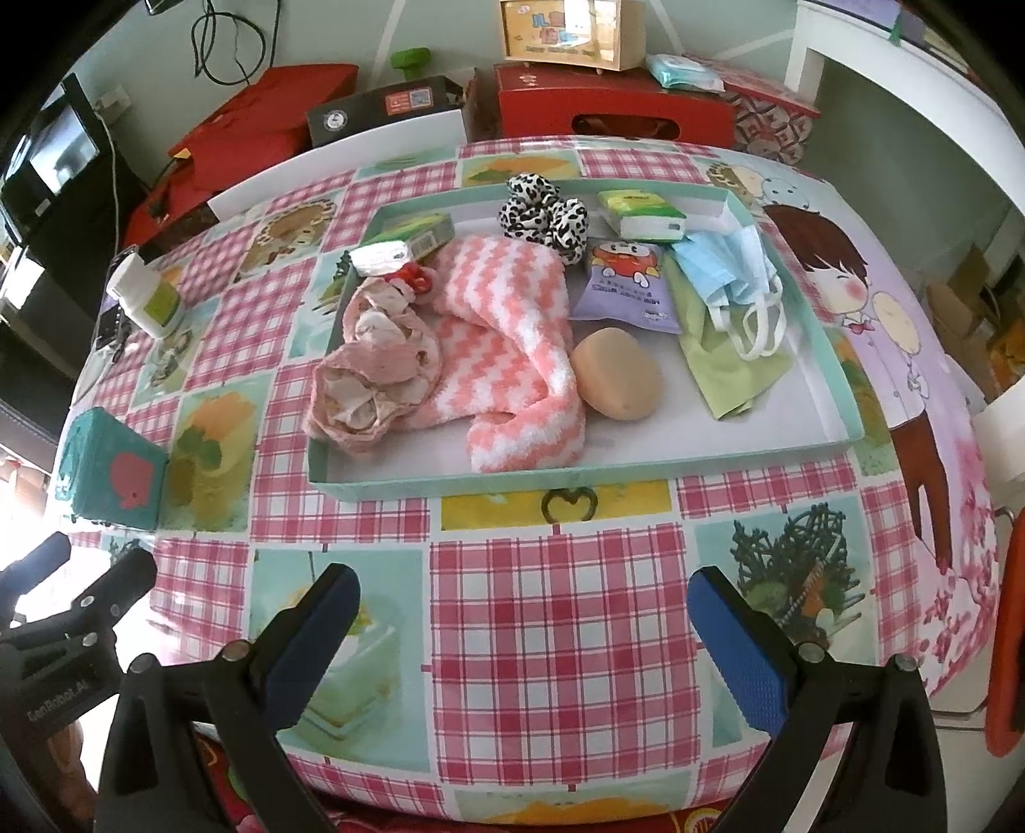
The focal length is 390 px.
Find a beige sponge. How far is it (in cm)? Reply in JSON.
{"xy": [616, 373], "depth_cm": 18.0}
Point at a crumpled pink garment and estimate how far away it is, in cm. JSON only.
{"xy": [378, 365], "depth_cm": 17.7}
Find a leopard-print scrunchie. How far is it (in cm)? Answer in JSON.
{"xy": [545, 214], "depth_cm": 23.0}
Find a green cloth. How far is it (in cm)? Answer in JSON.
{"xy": [731, 358], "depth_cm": 19.5}
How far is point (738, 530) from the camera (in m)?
0.172
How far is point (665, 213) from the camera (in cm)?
21.5
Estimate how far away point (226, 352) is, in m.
0.258
